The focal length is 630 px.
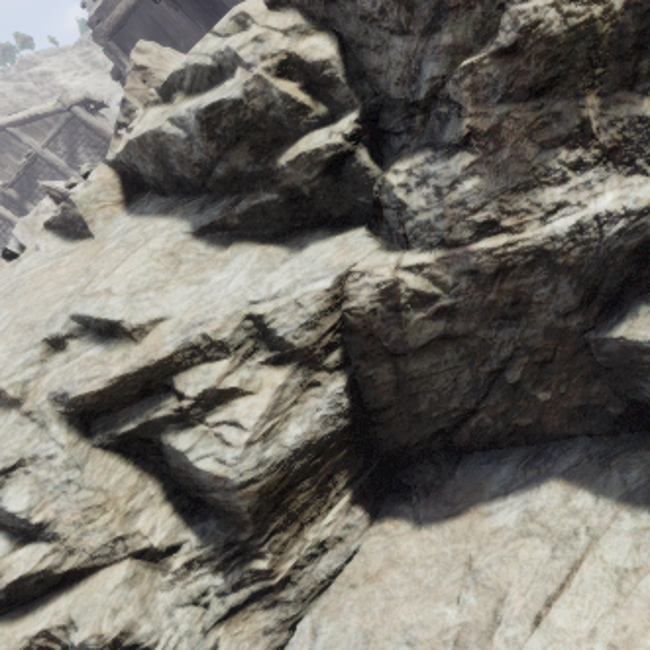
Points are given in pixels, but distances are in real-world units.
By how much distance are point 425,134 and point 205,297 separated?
2.14 meters

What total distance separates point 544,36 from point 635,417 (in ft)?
10.2

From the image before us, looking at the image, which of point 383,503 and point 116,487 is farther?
point 383,503

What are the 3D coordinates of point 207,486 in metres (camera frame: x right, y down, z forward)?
(-0.87, 1.25, 5.07)

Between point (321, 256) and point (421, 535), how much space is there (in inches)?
103

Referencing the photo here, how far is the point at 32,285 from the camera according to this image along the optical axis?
615 cm

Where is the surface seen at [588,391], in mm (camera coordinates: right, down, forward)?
(2222, 563, 4983)

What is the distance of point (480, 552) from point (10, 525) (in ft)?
12.0

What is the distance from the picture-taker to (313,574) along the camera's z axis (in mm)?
5538

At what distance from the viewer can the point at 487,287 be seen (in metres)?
4.58

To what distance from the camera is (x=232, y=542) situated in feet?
17.3

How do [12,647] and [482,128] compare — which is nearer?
[482,128]

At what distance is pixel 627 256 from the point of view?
429cm

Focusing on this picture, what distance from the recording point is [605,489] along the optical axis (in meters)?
4.87

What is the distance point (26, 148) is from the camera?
30357 millimetres

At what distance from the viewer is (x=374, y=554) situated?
565 centimetres

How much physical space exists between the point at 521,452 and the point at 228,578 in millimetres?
2707

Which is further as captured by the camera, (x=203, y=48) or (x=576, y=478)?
(x=203, y=48)

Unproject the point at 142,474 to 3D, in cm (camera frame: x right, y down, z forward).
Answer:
(-143, 122, 540)

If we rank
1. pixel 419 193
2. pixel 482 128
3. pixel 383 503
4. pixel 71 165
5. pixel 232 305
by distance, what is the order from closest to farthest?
pixel 482 128 → pixel 419 193 → pixel 232 305 → pixel 383 503 → pixel 71 165

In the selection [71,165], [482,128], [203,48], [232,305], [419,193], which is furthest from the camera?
[71,165]

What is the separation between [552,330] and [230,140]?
304 cm

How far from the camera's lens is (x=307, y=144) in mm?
5057
